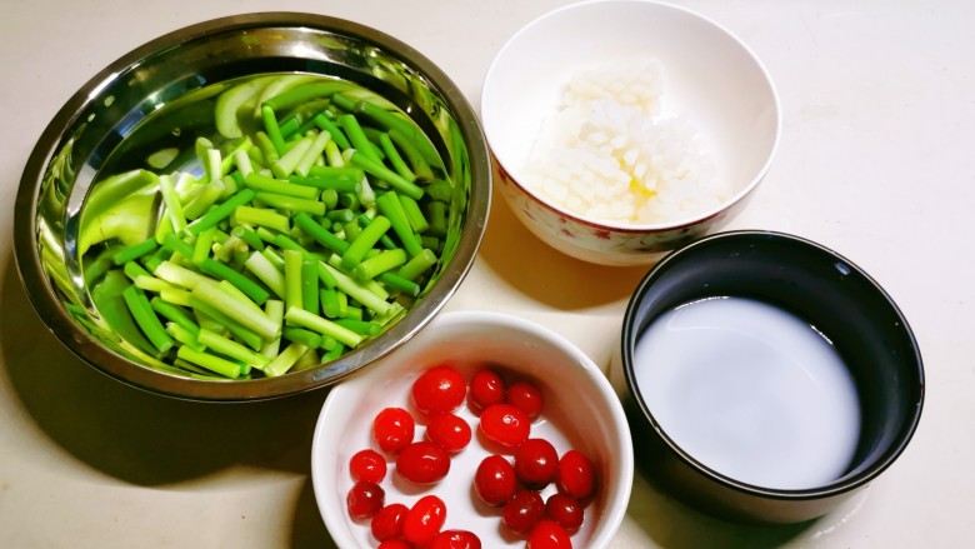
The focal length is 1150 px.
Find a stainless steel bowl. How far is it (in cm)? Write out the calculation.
Position in the image: (184, 76)
Edges: (15, 238), (469, 106)
Size in pixels = sqrt((469 - 15)^2 + (238 - 106)^2) = 473 px
Actual size ≈ 19.4 cm
Distance from the camera = focal length * actual size / size in pixels = 1150 * 19.4 / 473 = 47.2 cm
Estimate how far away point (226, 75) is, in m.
0.499
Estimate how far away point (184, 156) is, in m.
0.510
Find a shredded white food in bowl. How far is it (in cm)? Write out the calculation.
Position in the image: (621, 153)
Edges: (546, 120), (726, 198)
Size in pixels = sqrt((726 - 546)^2 + (198 - 120)^2) = 196 px
Actual size ≈ 8.3 cm
Distance from the camera = focal length * actual size / size in pixels = 1150 * 8.3 / 196 = 48.7 cm
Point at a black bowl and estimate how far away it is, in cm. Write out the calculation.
Position in the image: (825, 312)
Edges: (695, 241), (870, 479)
Size in pixels = sqrt((870 - 695)^2 + (479 - 241)^2) = 295 px
Actual size ≈ 11.3 cm
Distance from the camera = focal length * actual size / size in pixels = 1150 * 11.3 / 295 = 44.1 cm
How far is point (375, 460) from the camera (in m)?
0.429
